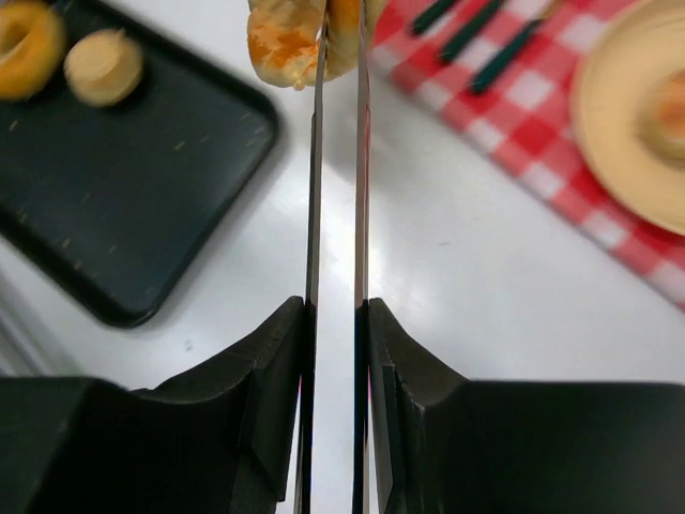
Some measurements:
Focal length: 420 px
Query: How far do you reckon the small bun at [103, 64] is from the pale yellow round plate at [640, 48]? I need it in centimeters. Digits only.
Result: 45.2
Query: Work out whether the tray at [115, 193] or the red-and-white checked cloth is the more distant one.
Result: tray
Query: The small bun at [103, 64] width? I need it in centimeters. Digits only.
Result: 7.2
